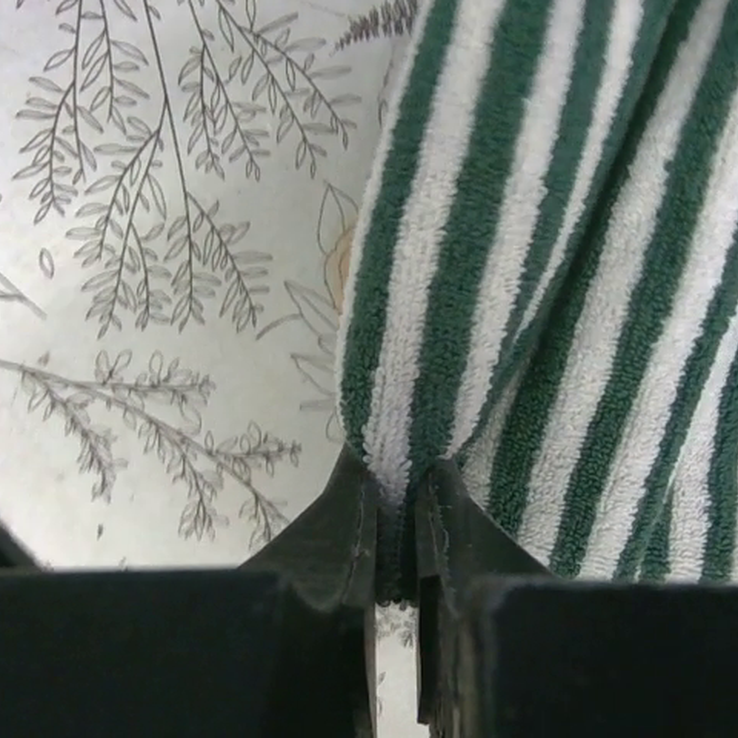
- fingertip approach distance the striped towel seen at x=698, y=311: 3.1cm
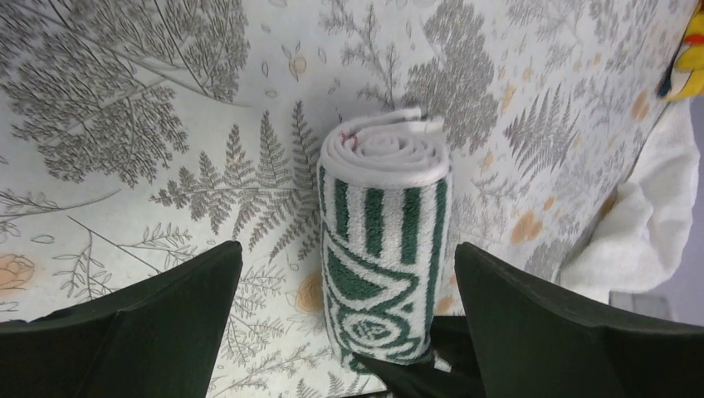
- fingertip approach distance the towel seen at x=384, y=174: 3.4cm
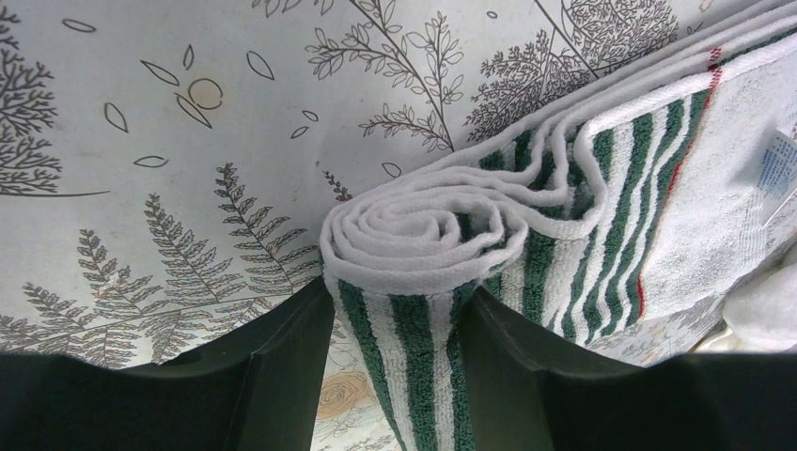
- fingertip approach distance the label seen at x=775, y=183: 7.8cm
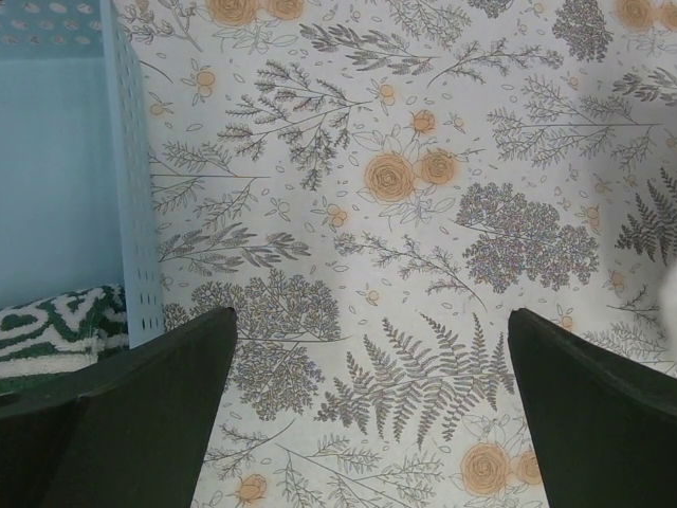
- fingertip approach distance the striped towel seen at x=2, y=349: 3.3cm
